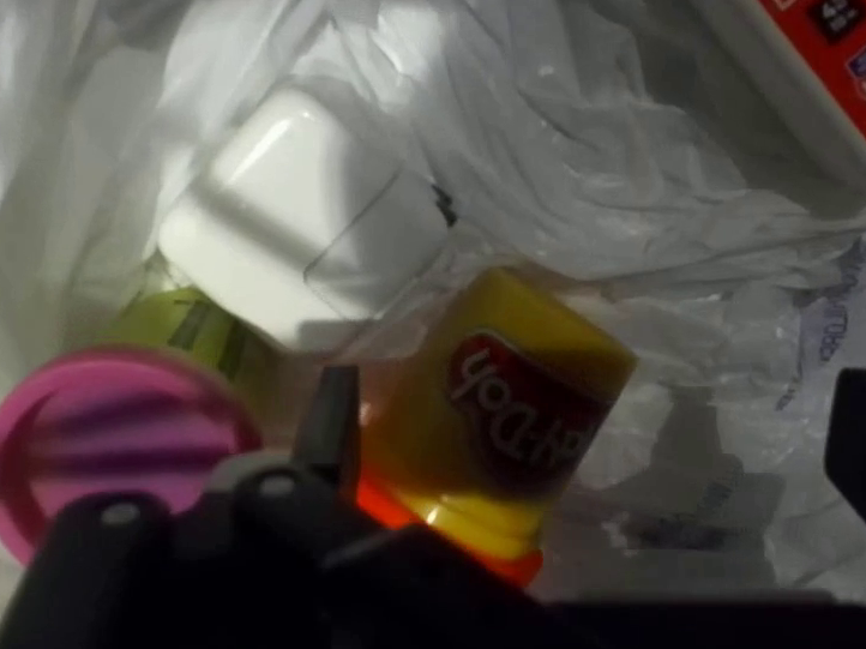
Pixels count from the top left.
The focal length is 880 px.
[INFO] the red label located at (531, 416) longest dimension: 3.1 cm
